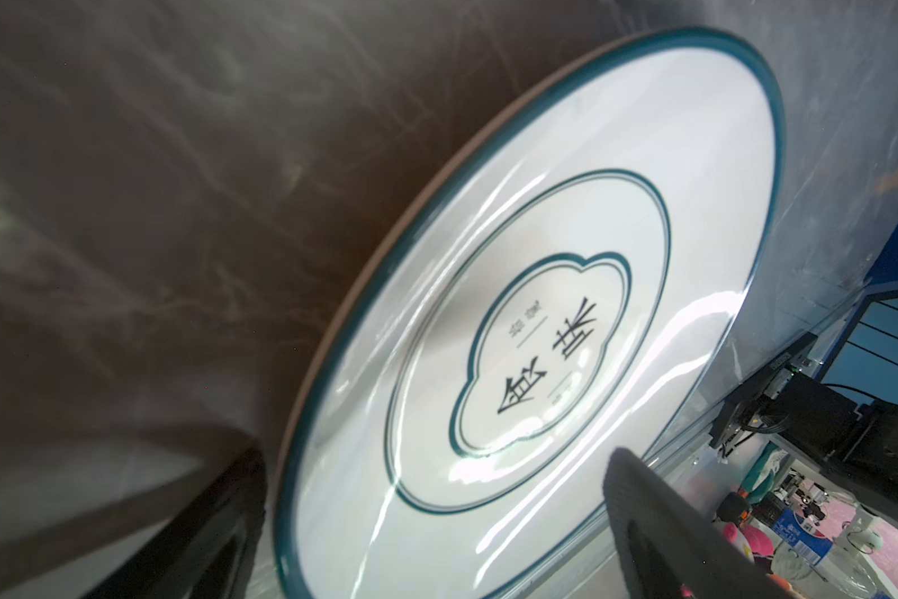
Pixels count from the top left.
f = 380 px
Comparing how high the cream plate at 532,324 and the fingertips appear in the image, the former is higher.
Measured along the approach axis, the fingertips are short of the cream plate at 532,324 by 3.4 cm.
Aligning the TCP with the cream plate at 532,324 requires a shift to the right.
